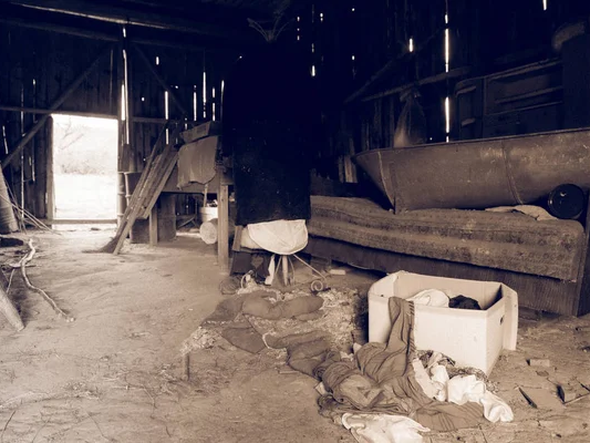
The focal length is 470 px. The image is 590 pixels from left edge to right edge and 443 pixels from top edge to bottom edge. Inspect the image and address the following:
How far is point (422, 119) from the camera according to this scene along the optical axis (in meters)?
6.52

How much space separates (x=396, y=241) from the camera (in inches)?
159

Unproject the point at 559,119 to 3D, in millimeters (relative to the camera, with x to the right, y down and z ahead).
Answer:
(2545, -986, 4628)

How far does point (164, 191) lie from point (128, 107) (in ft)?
14.8

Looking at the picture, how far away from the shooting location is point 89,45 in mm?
10331

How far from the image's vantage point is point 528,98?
16.5ft

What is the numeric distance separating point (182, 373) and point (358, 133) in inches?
240

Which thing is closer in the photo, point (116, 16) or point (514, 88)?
point (514, 88)

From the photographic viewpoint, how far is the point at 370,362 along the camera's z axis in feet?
8.50

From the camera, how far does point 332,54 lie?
8.85 m

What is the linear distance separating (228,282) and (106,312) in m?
1.15

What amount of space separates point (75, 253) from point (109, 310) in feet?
10.9

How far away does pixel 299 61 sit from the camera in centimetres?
482

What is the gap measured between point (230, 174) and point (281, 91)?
3.59ft

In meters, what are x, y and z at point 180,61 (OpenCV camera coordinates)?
(-2.72, -3.81, 11.18)

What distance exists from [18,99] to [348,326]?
932 centimetres

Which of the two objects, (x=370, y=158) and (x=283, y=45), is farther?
(x=283, y=45)

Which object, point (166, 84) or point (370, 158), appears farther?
point (166, 84)

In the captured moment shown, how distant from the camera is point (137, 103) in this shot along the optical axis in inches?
421

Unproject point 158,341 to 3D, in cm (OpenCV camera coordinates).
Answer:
(-98, 87, 338)

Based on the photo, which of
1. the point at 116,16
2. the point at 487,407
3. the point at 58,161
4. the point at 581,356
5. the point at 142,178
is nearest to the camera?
the point at 487,407

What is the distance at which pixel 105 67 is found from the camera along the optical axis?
34.4ft

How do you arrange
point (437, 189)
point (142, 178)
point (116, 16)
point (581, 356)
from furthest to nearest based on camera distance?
1. point (116, 16)
2. point (142, 178)
3. point (437, 189)
4. point (581, 356)
